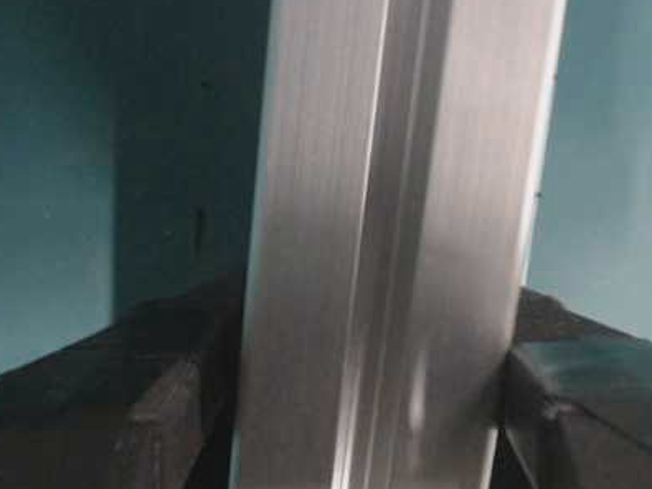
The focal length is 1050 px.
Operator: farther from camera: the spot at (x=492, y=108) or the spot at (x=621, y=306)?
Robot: The spot at (x=621, y=306)
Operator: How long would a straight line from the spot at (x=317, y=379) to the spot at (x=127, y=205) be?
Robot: 6.7 cm
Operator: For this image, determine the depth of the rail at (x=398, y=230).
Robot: 11.2 cm
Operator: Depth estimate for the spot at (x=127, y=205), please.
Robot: 16.9 cm
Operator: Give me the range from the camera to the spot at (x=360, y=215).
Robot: 11.1 cm
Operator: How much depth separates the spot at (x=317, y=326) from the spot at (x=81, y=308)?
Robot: 6.1 cm
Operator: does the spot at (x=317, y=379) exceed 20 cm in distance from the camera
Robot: No
